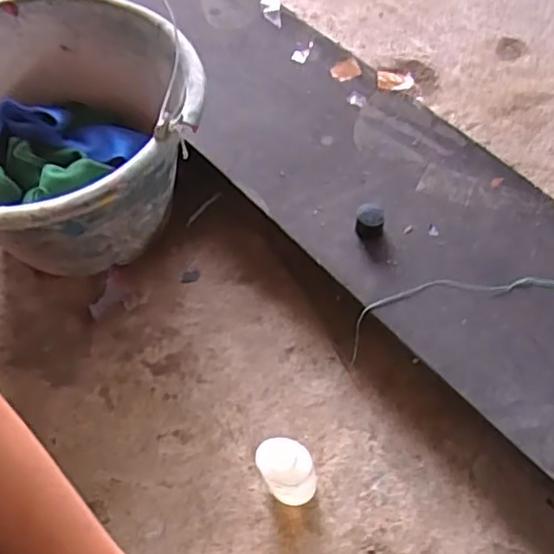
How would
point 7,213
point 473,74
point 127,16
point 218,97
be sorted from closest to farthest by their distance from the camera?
point 7,213, point 127,16, point 218,97, point 473,74

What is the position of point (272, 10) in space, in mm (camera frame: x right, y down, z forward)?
(-4, -303, 709)

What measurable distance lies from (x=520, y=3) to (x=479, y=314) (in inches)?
20.52

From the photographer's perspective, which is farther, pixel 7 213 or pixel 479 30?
pixel 479 30

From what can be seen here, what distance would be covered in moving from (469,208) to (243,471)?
300 millimetres

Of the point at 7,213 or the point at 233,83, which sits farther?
the point at 233,83

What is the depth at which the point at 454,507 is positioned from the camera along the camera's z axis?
0.474 m

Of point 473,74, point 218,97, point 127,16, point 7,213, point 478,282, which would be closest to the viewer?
point 7,213

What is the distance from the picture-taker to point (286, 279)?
0.592 m

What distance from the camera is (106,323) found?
1.877ft

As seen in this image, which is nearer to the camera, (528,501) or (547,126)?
(528,501)

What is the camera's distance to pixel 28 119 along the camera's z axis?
0.567 meters

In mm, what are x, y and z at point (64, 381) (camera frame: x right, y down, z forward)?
(-178, 88, 543)

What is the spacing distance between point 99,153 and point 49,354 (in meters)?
0.182

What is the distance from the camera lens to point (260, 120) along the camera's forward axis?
0.609 meters

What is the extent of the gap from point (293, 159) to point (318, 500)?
30.2 centimetres

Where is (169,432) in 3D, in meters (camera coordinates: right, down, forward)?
(-0.087, 0.127, 0.516)

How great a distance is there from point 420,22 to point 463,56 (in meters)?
0.077

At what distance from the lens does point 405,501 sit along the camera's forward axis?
1.561 ft

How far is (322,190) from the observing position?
0.568 metres

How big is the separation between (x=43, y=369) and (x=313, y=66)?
39.5 centimetres

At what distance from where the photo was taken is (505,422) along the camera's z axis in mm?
455

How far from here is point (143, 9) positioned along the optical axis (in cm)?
56.2
